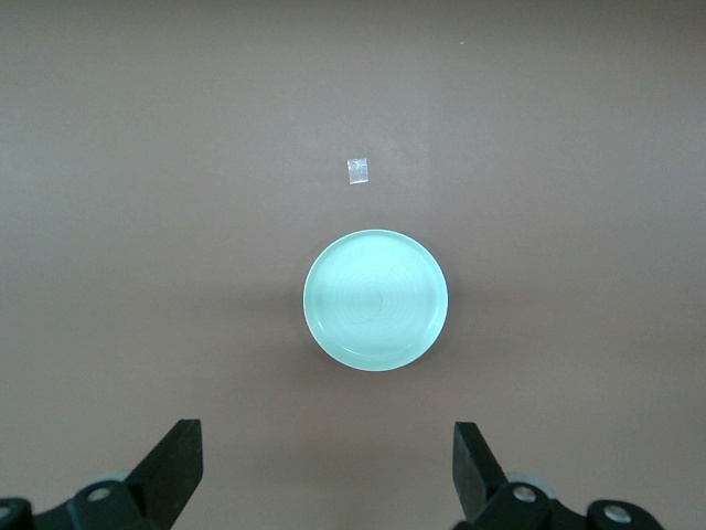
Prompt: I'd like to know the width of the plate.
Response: Probably around 18.4 centimetres.

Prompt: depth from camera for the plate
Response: It's roughly 55.9 centimetres from the lens.

